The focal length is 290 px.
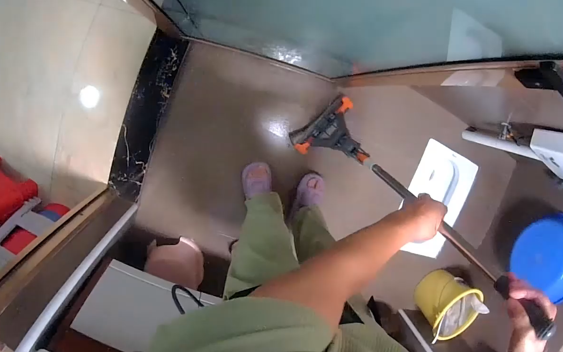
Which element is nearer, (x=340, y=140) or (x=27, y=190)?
(x=340, y=140)

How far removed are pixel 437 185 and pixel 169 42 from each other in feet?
4.885

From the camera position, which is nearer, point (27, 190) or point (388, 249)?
point (388, 249)

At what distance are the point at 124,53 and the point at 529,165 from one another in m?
2.338

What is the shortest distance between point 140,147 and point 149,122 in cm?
11.3

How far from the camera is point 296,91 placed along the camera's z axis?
1116mm

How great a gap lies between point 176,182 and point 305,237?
572 mm

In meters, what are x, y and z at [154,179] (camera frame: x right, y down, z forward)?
(-0.529, 0.020, 1.136)

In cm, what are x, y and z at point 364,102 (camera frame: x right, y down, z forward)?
(34.2, -29.8, 113.3)

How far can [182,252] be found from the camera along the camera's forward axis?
120.0 cm

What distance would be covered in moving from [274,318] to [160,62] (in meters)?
1.092

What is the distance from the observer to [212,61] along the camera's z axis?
40.99 inches

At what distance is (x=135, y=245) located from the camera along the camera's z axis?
1123mm

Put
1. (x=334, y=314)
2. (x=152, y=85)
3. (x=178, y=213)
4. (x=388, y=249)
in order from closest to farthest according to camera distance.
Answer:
(x=334, y=314) < (x=388, y=249) < (x=152, y=85) < (x=178, y=213)

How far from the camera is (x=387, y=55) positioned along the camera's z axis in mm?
1113

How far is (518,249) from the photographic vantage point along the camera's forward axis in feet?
3.459

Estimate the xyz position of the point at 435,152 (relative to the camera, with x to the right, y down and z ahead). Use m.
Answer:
(0.791, -0.110, 1.341)

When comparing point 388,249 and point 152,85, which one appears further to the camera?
point 152,85

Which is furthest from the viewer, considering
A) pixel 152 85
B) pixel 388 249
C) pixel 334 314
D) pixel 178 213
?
pixel 178 213

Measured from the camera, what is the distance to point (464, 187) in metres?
1.425

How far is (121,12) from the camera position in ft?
3.052

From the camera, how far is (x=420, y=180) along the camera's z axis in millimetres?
1390

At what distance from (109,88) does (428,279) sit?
193.6 centimetres
